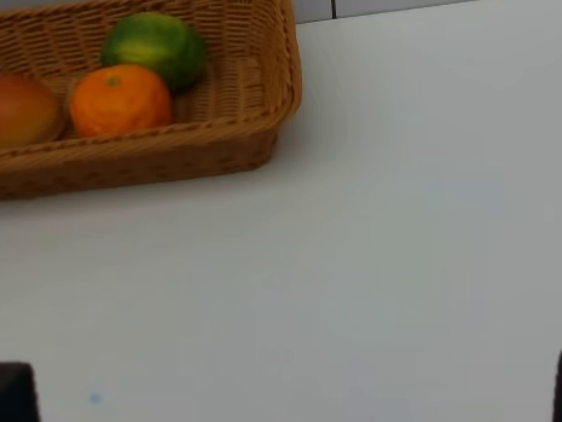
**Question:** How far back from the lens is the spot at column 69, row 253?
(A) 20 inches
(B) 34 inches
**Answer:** (A) 20 inches

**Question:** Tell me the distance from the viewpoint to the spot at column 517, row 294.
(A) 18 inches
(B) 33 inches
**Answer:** (A) 18 inches

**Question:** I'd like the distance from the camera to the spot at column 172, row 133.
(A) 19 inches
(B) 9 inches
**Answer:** (A) 19 inches

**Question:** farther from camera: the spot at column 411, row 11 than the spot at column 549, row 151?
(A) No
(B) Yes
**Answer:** (B) Yes

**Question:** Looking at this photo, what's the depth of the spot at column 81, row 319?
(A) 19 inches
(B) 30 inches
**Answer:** (A) 19 inches

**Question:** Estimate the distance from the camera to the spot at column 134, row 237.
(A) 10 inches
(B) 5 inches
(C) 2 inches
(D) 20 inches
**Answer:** (D) 20 inches

